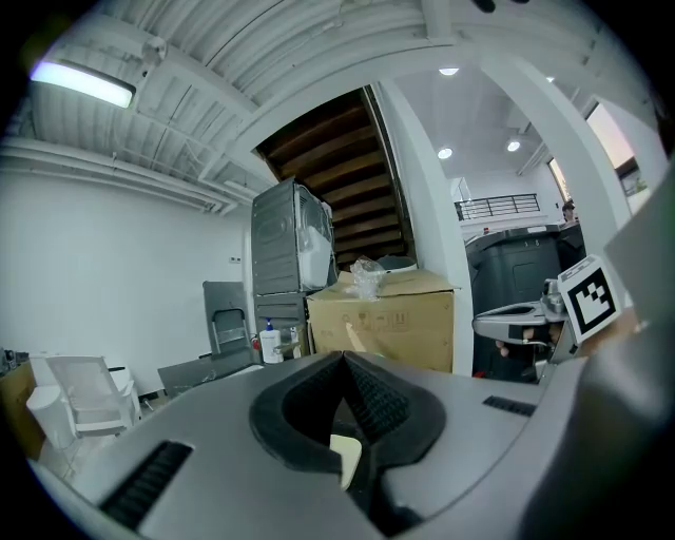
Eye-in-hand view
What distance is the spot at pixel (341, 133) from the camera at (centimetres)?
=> 130.2 cm
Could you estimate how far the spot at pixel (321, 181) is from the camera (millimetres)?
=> 1655 mm
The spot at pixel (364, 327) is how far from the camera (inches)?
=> 20.2 in
